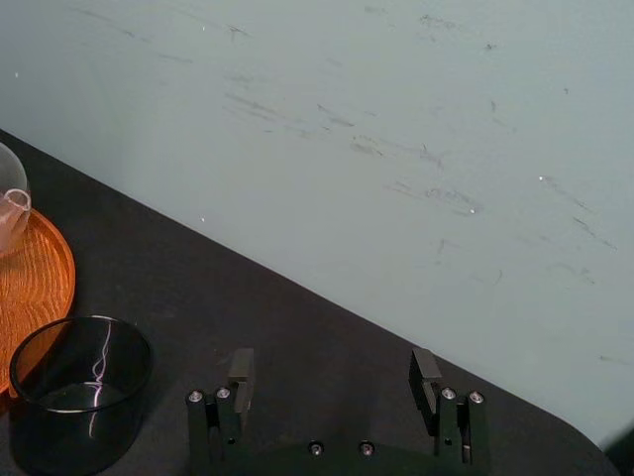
pixel <69, 240> distance from lens: 371 millimeters
pixel <593, 162> camera range: 327 millimeters
camera range gap pixel <104, 135> over pixel <316, 66>: 98 millimeters
range to pixel <563, 124>: 325 millimeters
camera depth of pixel <358, 164>: 391 millimeters
camera range to pixel <509, 350>: 407 millimeters
